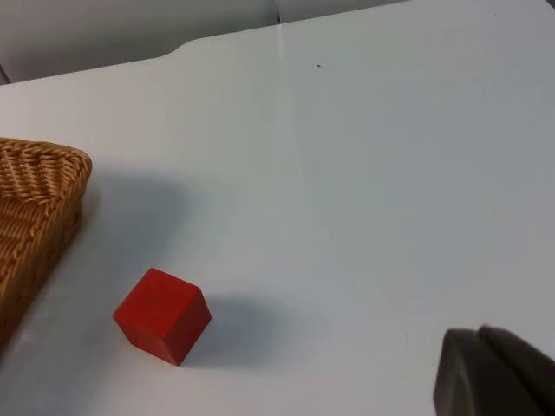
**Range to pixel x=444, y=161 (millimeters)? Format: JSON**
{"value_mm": 528}

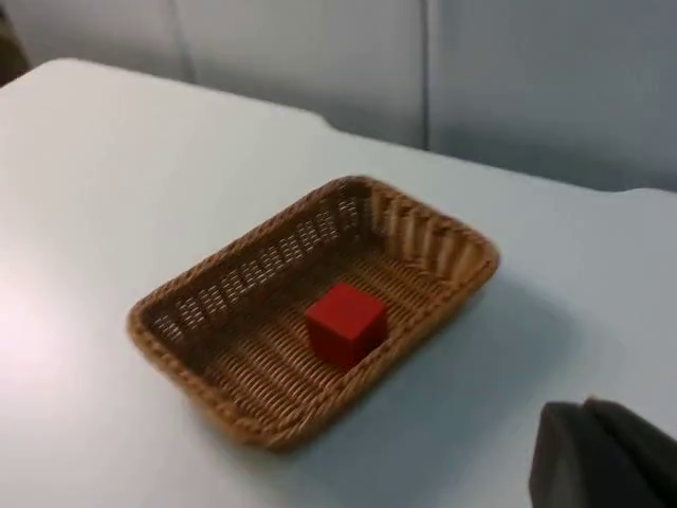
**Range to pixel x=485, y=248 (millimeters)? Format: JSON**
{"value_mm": 567}

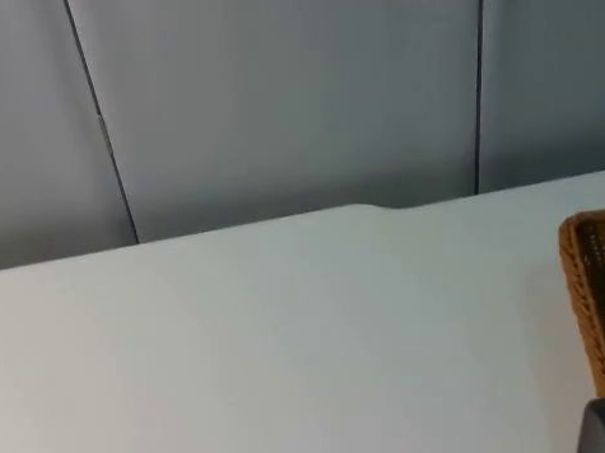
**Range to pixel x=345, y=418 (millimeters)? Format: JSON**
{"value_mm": 601}

